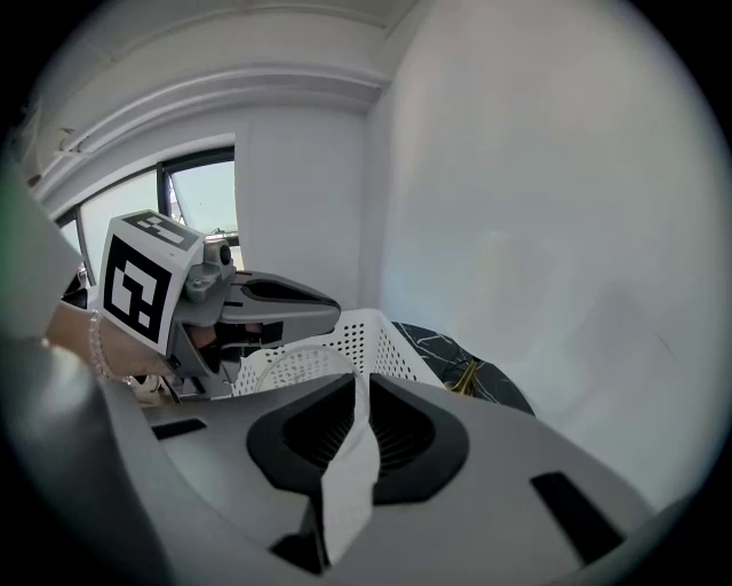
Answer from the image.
The estimated depth of the point at column 428, row 416 from the camera is 2.3 inches.
In this photo, of the point at column 252, row 375 and the point at column 444, row 185, the one closer to the camera is the point at column 252, row 375.
The basket @ column 360, row 333 is at a depth of 13.1 inches.
Along the camera's viewing axis, the point at column 267, row 203 is 45.6 inches out.
The real-world distance between the basket @ column 360, row 333 and the point at column 428, row 416 is approximately 10.9 inches.
